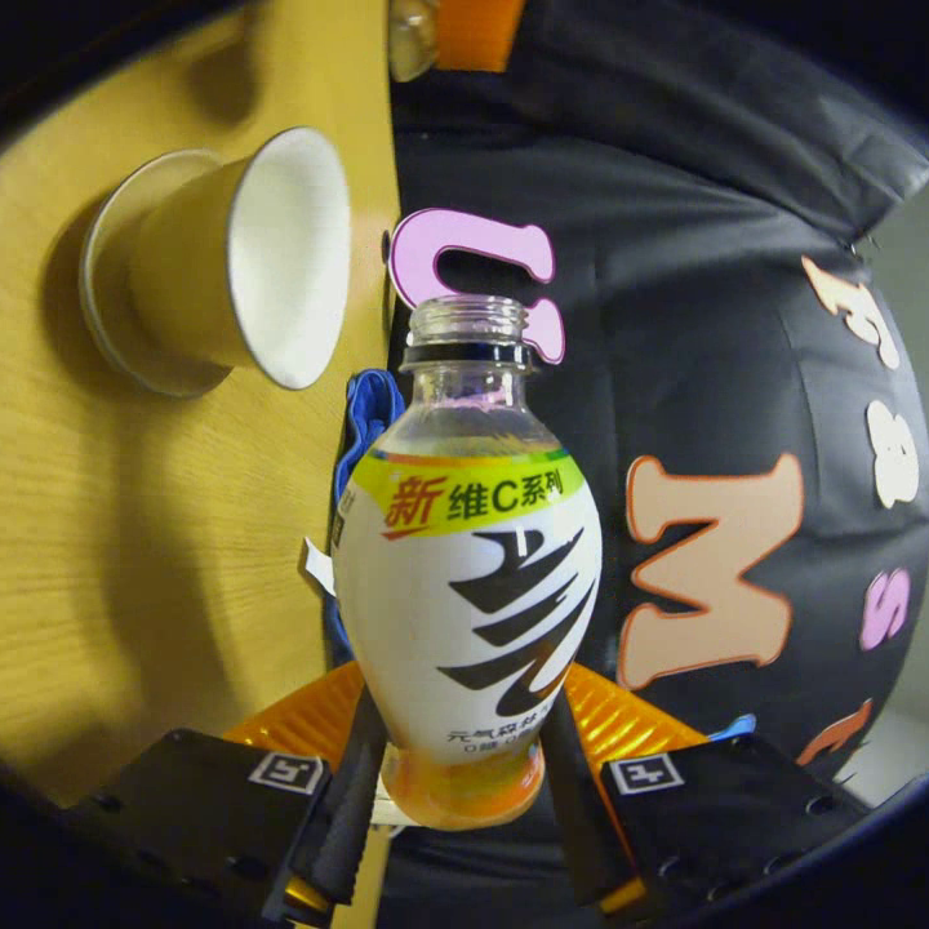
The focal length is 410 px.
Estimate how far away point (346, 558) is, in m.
0.082
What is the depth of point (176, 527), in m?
0.119
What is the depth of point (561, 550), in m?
0.078
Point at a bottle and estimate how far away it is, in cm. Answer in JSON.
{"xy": [467, 533], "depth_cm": 7.3}
